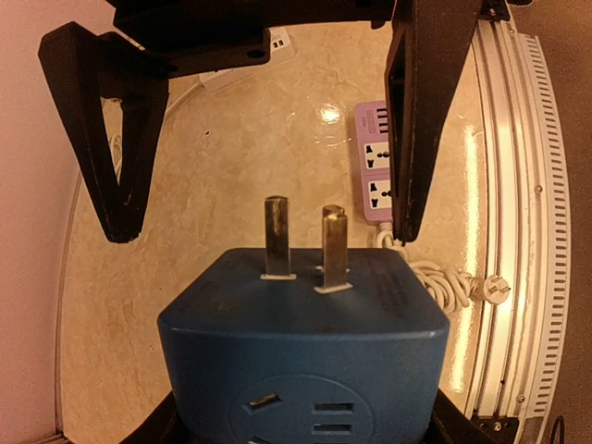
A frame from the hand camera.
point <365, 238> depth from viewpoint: 40.0 centimetres
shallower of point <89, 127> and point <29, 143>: Point <89, 127>
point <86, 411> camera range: 46.1 centimetres
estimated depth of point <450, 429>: 5.8 centimetres
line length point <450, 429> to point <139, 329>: 50.8 centimetres
